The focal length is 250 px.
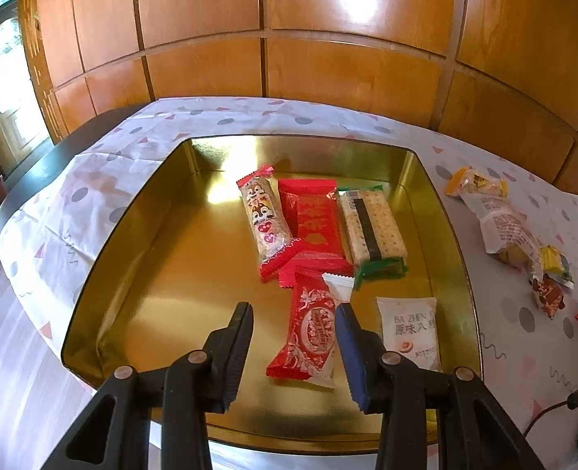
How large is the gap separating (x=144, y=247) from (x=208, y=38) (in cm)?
52.4

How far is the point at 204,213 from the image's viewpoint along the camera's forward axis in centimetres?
26.1

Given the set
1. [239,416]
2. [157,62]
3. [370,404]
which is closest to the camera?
[370,404]

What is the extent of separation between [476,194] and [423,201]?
86mm

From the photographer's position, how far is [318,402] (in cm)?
14.4

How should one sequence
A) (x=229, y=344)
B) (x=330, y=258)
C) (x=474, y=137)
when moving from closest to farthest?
(x=229, y=344)
(x=330, y=258)
(x=474, y=137)

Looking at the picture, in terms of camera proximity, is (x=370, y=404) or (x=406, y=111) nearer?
(x=370, y=404)

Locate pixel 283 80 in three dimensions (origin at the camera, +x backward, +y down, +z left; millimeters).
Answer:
(-484, -340, 13)

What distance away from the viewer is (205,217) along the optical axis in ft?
0.844

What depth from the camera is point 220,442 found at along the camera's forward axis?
8.7cm

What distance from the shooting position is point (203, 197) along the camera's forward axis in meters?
0.277

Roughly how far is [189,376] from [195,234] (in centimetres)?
19.4

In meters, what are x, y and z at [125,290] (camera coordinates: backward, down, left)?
(-0.192, 0.049, 0.149)

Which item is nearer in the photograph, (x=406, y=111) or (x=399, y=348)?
(x=399, y=348)

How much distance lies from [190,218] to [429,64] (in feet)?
1.636

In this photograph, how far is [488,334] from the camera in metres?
0.162

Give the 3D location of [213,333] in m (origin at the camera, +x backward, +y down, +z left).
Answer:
(-0.090, 0.038, 0.029)

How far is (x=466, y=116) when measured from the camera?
1.280ft

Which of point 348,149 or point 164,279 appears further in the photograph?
point 348,149

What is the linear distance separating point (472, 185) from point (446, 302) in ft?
0.644

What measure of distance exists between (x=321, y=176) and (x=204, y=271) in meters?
0.174

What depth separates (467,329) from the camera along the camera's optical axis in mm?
127

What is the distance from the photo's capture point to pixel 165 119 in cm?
45.7
